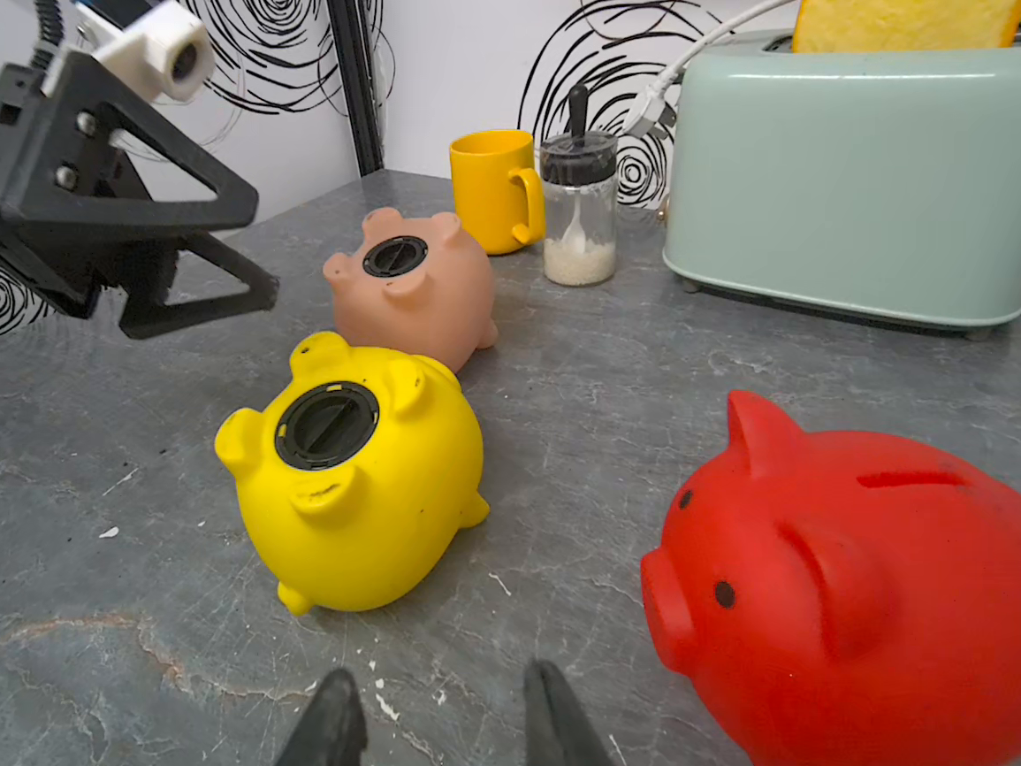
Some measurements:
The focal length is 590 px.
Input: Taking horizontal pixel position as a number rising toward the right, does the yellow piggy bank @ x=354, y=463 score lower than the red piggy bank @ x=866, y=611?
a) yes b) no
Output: a) yes
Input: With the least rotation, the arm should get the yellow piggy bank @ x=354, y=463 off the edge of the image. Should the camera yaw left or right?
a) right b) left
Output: a) right
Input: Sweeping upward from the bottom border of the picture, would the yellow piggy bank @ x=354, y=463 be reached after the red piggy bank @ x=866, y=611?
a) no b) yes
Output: b) yes
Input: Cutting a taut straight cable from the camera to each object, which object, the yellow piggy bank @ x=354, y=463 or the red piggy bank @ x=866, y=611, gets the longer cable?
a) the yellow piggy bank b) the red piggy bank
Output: a) the yellow piggy bank
